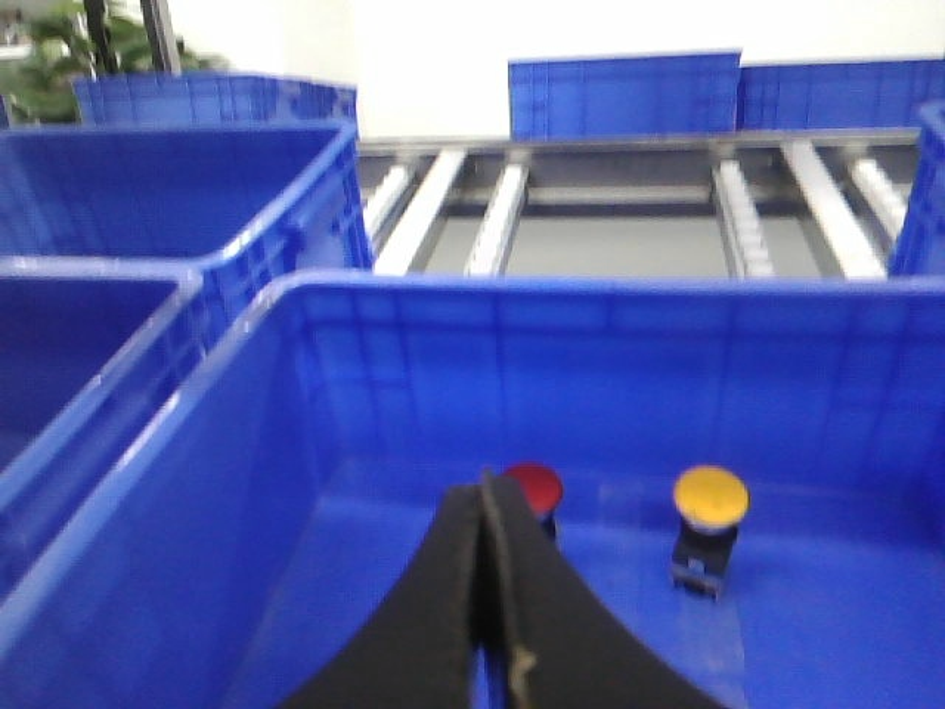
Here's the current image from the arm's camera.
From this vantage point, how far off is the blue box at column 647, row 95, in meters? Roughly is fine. 1.43m.
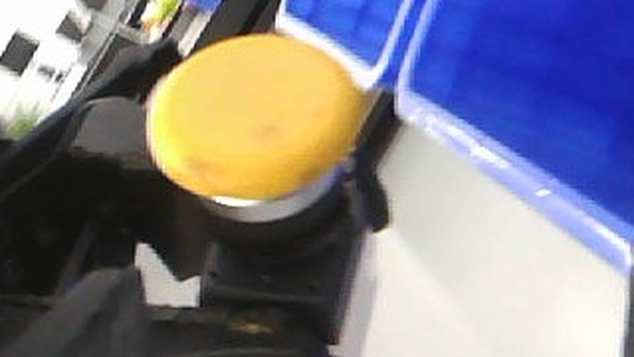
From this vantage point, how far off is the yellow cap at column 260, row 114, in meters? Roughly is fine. 0.17m.
